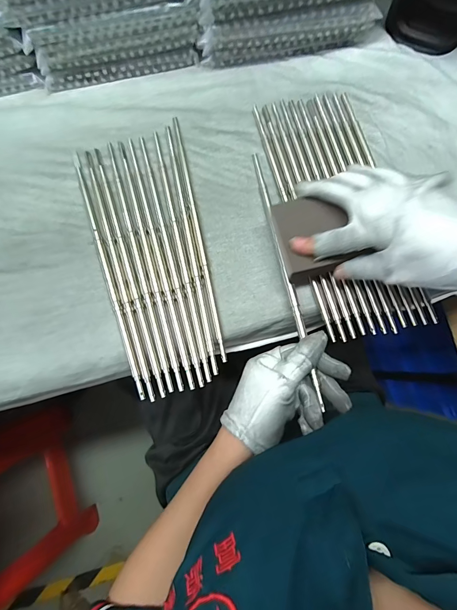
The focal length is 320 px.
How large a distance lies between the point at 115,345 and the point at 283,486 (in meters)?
0.185

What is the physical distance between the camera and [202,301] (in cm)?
30.1

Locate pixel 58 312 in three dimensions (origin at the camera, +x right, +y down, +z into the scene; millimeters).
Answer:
(-163, 7, 302)

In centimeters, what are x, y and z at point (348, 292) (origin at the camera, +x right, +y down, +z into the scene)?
(11.5, -1.2, 30.4)

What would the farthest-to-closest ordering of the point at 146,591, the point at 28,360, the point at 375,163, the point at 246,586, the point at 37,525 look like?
1. the point at 37,525
2. the point at 375,163
3. the point at 28,360
4. the point at 146,591
5. the point at 246,586

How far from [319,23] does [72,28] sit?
0.810 feet

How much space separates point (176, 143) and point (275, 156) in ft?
0.350

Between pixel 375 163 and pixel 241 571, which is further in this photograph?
pixel 375 163

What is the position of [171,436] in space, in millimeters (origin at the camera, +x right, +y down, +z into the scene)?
(-76, 176, 424)

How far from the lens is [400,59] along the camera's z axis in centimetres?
35.5

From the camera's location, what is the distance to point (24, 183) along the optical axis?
330mm

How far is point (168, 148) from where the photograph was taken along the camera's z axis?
33.9cm

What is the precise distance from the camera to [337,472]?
0.203 meters

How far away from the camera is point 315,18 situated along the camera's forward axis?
12.77 inches

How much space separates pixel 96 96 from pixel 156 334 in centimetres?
28.0

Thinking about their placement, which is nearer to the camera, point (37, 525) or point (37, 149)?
point (37, 149)

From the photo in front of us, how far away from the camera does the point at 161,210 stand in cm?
32.2

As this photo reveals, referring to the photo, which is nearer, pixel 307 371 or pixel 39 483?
pixel 307 371

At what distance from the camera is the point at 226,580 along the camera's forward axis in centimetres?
17.9

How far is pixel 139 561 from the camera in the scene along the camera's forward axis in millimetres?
268

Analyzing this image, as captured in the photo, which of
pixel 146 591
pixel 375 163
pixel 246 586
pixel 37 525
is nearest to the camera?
pixel 246 586

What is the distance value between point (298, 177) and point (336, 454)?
261 millimetres

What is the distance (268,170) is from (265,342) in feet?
0.600
